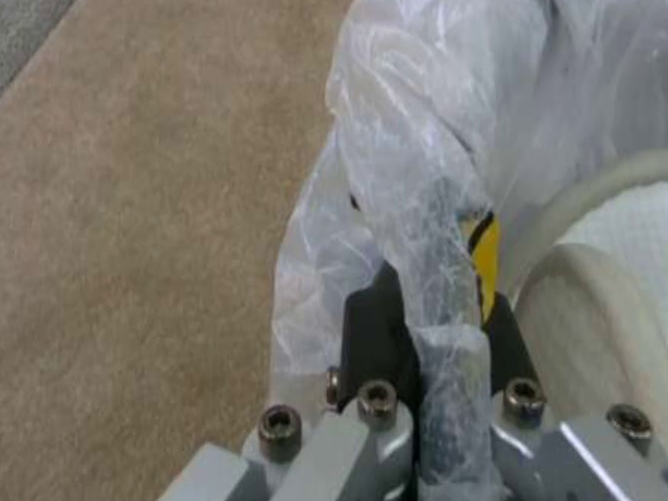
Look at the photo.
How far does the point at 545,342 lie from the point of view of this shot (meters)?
about 0.150 m

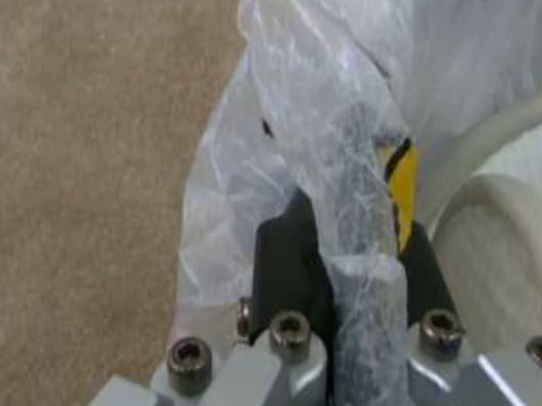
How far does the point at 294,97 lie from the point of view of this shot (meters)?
about 0.105 m

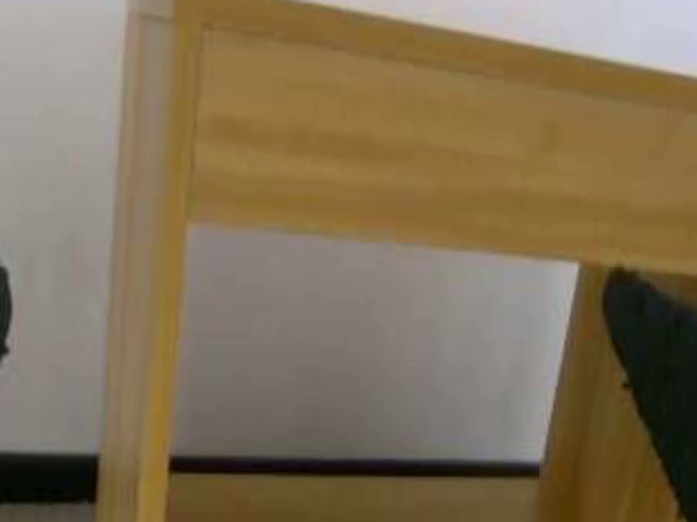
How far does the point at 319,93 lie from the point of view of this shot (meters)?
about 0.373 m

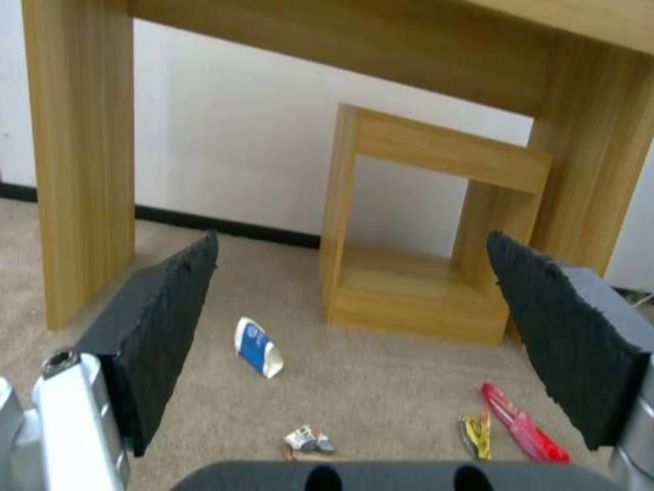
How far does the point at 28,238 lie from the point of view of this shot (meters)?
about 1.043 m

